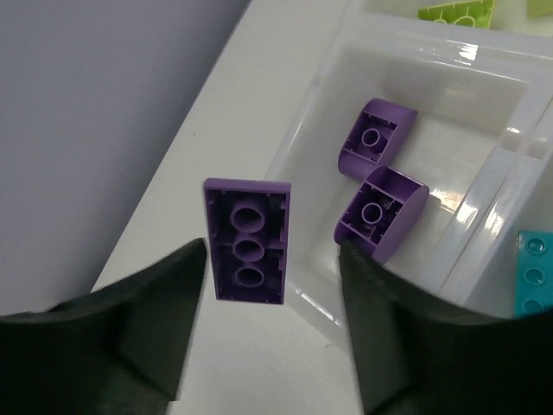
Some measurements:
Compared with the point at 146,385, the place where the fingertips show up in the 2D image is higher.
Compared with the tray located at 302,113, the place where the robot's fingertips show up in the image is lower.
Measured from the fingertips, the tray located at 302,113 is 0.095 m away.
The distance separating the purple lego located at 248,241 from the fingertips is 0.021 m.
